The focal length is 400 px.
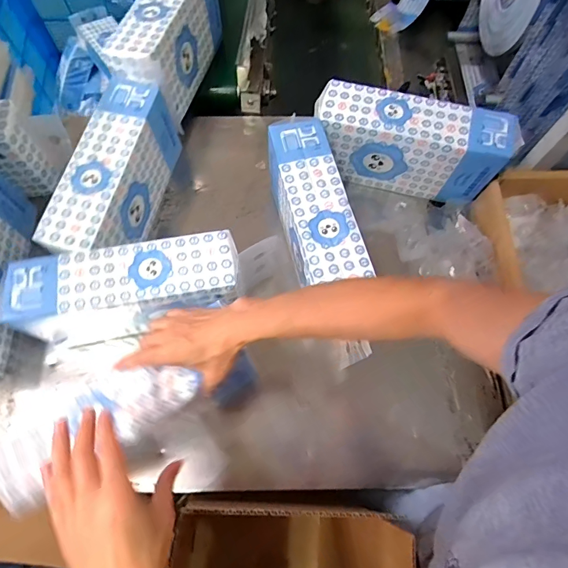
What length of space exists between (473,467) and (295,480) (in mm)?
349

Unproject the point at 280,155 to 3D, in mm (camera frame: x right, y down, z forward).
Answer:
(-5, -215, 667)

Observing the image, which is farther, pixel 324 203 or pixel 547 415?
pixel 324 203

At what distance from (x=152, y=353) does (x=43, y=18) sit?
2454 mm

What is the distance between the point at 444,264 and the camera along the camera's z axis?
738 millimetres

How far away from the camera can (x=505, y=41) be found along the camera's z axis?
2211 millimetres

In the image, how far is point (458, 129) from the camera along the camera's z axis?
71.7 centimetres

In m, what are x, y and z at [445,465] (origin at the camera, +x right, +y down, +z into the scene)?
(0.266, 0.299, 0.655)

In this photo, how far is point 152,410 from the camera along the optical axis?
0.50m

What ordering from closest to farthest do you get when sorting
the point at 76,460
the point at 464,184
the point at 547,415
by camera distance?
the point at 547,415, the point at 76,460, the point at 464,184

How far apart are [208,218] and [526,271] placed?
67.2 cm

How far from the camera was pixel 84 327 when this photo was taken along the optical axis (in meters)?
0.70

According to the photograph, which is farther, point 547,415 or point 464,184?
point 464,184

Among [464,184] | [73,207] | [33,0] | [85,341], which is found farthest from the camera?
[33,0]

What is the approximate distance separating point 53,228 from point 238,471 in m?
0.47

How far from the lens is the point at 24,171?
0.74m

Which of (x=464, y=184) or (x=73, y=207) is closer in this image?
(x=73, y=207)

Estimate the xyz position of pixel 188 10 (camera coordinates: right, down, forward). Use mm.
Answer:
(-193, -552, 801)

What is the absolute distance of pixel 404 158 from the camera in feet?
2.48

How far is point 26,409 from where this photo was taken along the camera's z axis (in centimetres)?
66.6

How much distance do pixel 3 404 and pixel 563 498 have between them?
2.572ft

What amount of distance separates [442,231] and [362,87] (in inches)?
12.85

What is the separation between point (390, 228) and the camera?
884 mm
